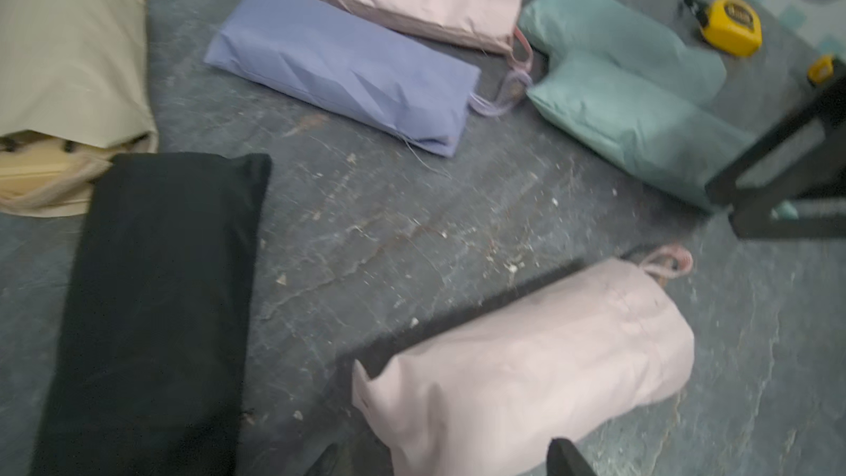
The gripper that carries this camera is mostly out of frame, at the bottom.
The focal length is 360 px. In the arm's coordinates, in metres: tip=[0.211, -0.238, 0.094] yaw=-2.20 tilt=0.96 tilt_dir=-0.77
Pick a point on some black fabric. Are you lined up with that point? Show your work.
Black fabric: pixel (133, 459)
Going straight down, the gripper lands at: (423, 465)
Offset right in the image ≈ -0.102 m
Offset up in the image ≈ 0.002 m
Image right, in the arm's axes = (cos(yaw), sin(yaw)) = (cos(-2.20), sin(-2.20)) = (-0.589, -0.808)
Image up, in the arm's axes = (-sin(yaw), cos(yaw)) = (0.808, -0.589)
Move = offset right · image right + offset up · image up = -0.102 · (-0.589, -0.808) + 0.002 · (0.808, -0.589) = (0.062, 0.081) m
New position = tip + move = (0.211, -0.238) + (0.062, 0.081) = (0.273, -0.157) m
Distance to move = √(0.062² + 0.081²) = 0.102 m
Lined up (within 0.02 m)? 0.102 ≥ 0.02, so no
